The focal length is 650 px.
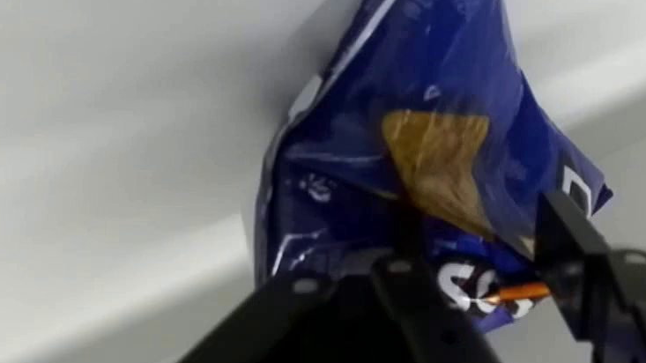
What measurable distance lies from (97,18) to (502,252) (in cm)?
11.2

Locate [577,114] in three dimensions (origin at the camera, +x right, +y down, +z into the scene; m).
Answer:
(0.122, -0.032, 0.302)

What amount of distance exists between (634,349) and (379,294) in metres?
0.044

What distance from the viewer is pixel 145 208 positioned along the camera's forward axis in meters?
0.212

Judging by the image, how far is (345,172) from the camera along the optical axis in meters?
0.163

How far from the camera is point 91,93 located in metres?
0.160

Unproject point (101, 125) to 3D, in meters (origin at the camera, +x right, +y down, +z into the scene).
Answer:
(-0.057, -0.015, 0.171)

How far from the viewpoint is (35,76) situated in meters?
0.149

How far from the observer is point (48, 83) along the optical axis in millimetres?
152

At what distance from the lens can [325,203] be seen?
0.164 m

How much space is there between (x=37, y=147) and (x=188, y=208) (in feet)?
0.206

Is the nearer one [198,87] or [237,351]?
[237,351]

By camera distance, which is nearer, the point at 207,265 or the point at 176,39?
the point at 176,39

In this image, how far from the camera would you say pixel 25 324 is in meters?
0.246

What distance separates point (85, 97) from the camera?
16.0cm

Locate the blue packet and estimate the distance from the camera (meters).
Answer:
(411, 145), 0.162 meters

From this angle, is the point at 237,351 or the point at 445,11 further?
the point at 445,11

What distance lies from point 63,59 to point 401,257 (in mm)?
87
